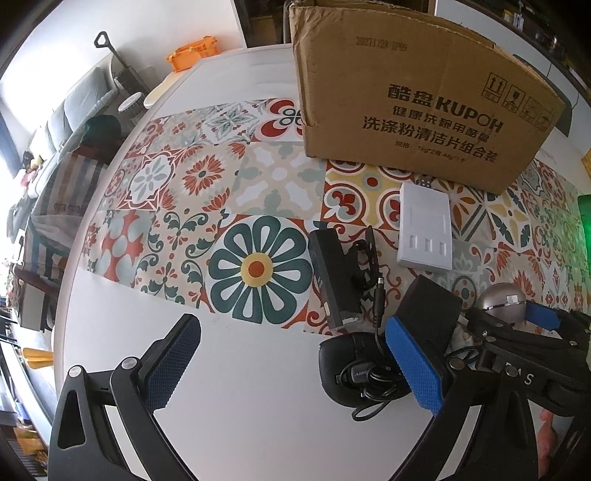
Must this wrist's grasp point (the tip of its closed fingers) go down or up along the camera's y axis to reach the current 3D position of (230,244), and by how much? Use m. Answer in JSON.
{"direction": "up", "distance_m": 0.041}

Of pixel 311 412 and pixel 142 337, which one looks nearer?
pixel 311 412

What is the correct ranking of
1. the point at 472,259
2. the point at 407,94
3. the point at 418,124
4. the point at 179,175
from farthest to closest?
1. the point at 179,175
2. the point at 472,259
3. the point at 418,124
4. the point at 407,94

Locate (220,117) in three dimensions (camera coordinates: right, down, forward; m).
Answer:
(-0.103, -0.191, 0.272)

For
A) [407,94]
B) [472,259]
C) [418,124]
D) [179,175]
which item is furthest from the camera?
[179,175]

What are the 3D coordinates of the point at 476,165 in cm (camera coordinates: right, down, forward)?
(17.2, -8.1, 15.0)

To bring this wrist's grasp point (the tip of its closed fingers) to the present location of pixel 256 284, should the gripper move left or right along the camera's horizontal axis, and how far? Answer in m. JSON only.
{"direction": "left", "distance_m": 0.030}

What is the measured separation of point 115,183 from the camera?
0.26 meters

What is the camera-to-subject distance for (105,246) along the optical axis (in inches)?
8.67

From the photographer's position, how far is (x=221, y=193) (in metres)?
0.22

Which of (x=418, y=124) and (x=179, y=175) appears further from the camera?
(x=179, y=175)

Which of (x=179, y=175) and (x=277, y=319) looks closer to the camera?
(x=277, y=319)

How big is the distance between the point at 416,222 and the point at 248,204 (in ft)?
0.49

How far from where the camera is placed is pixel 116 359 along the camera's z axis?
168 mm

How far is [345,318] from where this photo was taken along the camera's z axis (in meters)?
0.14

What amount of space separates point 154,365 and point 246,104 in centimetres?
33.1

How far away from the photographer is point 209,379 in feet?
0.51

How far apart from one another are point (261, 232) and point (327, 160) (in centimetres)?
10.0

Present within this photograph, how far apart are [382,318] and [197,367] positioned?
0.15 metres

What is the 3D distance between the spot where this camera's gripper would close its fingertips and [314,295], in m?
0.04

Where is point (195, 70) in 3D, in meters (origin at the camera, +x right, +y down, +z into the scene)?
(-0.240, -0.444, 0.385)

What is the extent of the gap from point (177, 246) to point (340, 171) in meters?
0.18

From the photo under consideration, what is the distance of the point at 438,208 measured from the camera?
0.544ft

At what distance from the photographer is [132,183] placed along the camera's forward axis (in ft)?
0.83

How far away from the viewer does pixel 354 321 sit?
0.14 meters

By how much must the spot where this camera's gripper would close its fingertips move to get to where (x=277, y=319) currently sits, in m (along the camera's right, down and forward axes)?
(-0.012, 0.017, 0.038)

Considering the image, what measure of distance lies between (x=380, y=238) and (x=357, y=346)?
93mm
